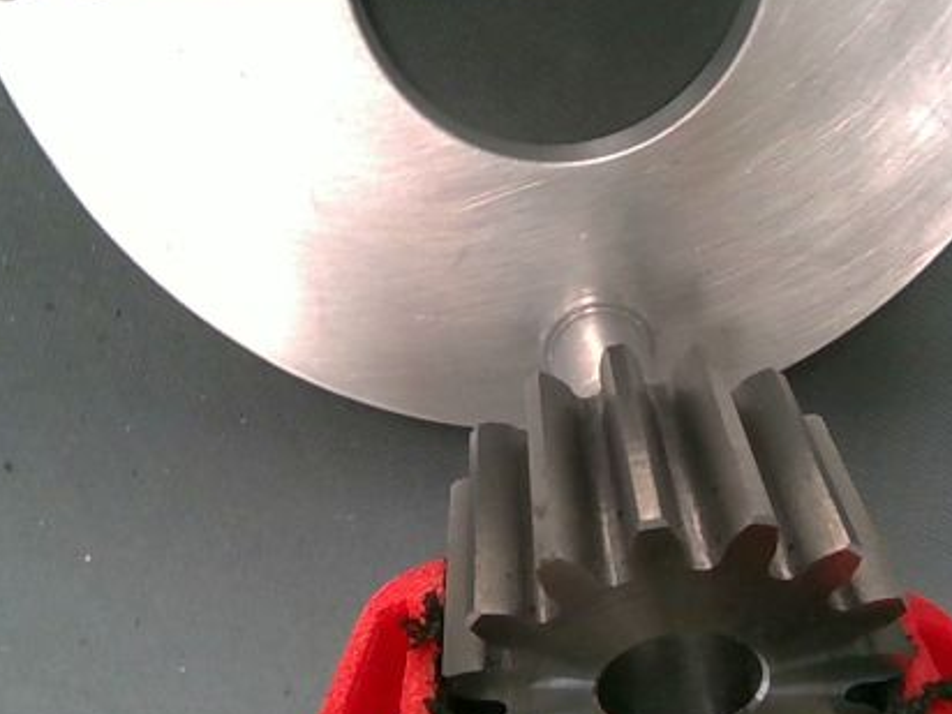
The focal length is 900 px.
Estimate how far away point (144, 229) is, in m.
0.117
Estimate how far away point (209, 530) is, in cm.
15.5
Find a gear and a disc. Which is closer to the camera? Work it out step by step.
Gear: pixel (664, 613), depth: about 7.4 cm
Disc: pixel (393, 250), depth: about 12.4 cm
Compare the depths: 7.4 < 12.4
Closer to the camera: gear
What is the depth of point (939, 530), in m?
0.172
